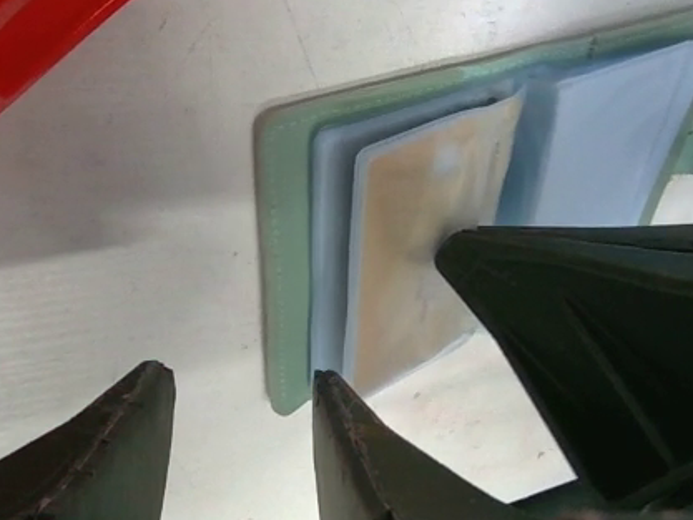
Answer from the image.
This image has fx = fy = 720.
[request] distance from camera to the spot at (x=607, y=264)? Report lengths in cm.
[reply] 17cm
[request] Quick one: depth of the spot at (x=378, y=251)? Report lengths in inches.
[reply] 8in
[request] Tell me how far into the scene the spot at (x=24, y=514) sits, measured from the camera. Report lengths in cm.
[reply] 7cm
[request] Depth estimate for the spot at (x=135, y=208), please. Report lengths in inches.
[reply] 7in
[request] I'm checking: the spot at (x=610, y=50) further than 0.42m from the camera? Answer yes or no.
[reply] no
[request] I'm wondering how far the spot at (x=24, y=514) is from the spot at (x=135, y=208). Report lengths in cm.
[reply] 11cm
